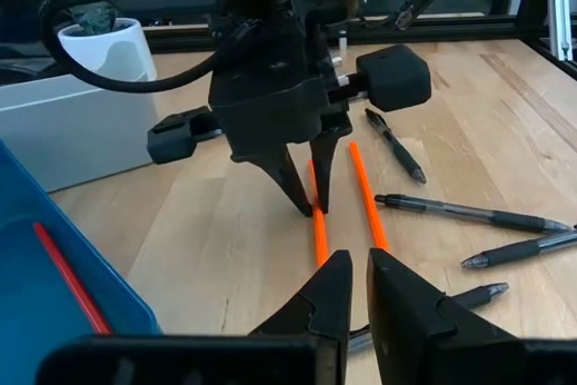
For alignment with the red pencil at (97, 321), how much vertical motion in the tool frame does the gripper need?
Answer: It's 81 mm down.
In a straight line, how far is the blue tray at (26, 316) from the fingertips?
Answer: 229 mm away.
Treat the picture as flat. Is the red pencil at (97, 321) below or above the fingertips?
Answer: In the picture, the red pencil at (97, 321) is below the fingertips.
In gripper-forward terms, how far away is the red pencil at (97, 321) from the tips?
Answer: I'd say 76 mm.
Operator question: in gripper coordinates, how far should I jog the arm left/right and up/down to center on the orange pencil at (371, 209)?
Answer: In the end effector's frame, pointing the fingers straight at the orange pencil at (371, 209) calls for a shift of 24 mm right and 44 mm down.
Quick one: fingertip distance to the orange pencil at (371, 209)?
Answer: About 171 mm from the orange pencil at (371, 209).
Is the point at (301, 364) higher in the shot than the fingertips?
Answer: No.
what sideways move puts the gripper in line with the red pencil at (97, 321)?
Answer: 145 mm left to line up with the red pencil at (97, 321).
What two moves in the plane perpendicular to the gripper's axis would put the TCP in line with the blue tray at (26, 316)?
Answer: To center the blue tray at (26, 316) on the tool axis, the gripper moves 195 mm left and 84 mm down.
